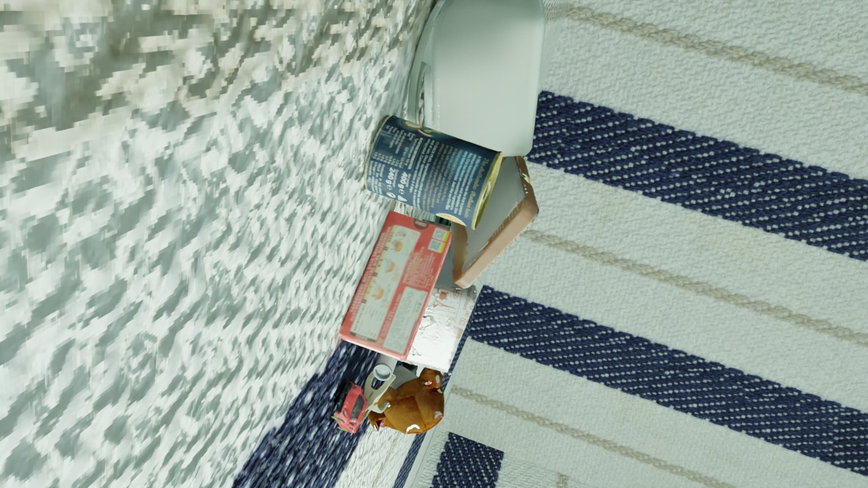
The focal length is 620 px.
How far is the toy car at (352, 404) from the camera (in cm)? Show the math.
Edges: (362, 388), (341, 429)
True size: about 5.8 cm
Size in pixels = sqrt((362 - 341)^2 + (429 - 388)^2) = 46 px
Distance from the camera = focal length * true size / size in pixels = 620 * 5.8 / 46 = 78.2 cm
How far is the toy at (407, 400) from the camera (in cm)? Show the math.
Edges: (367, 418), (443, 376)
True size: about 14.5 cm
Size in pixels = sqrt((443 - 367)^2 + (418 - 376)^2) = 87 px
Distance from the camera = focal length * true size / size in pixels = 620 * 14.5 / 87 = 103.3 cm
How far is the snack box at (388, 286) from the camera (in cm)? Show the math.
Edges: (420, 220), (371, 349)
True size: about 15.2 cm
Size in pixels = sqrt((420 - 371)^2 + (349 - 220)^2) = 138 px
Distance from the camera = focal length * true size / size in pixels = 620 * 15.2 / 138 = 68.3 cm
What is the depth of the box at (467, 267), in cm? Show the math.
Edges: (525, 161), (408, 367)
True size: about 30.3 cm
Size in pixels = sqrt((525 - 408)^2 + (367 - 161)^2) = 237 px
Distance from the camera = focal length * true size / size in pixels = 620 * 30.3 / 237 = 79.3 cm
